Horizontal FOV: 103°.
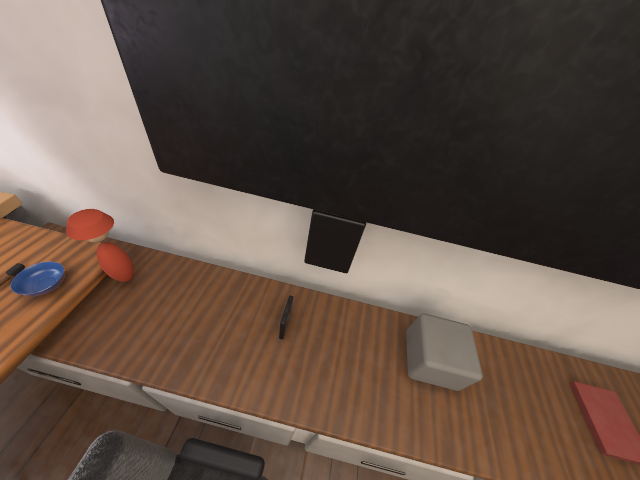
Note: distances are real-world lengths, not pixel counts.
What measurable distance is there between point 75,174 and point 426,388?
5.854 feet

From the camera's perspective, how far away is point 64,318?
3.187 ft

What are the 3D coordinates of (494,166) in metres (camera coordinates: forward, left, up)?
(0.613, -0.416, 0.175)

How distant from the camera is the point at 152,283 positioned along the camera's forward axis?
3.865 feet

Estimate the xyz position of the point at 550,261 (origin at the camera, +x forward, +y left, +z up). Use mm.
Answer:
(772, -692, -65)

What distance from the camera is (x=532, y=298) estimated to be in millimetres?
1139

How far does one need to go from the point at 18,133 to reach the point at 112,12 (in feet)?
3.131

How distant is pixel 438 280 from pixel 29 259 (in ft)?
5.745

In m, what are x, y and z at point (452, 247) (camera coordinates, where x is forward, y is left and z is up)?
(1.028, -0.530, -0.030)

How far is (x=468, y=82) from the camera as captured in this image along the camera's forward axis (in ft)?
1.675

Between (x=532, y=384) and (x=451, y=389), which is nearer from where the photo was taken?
(x=451, y=389)

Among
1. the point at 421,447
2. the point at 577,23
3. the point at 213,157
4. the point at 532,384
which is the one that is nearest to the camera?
the point at 577,23

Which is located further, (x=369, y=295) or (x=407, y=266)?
(x=369, y=295)

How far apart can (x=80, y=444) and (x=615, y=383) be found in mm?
2542

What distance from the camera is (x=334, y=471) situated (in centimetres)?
132.4

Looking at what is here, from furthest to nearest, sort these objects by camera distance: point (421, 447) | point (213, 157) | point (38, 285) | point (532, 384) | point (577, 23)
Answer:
point (532, 384) > point (38, 285) > point (421, 447) > point (213, 157) > point (577, 23)

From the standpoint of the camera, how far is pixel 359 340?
1.136m

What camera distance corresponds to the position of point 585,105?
50.0cm

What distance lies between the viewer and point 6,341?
0.853 m

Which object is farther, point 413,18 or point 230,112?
point 230,112

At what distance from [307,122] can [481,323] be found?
1.339m

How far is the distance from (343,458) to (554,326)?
1193 mm

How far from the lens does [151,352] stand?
983 mm
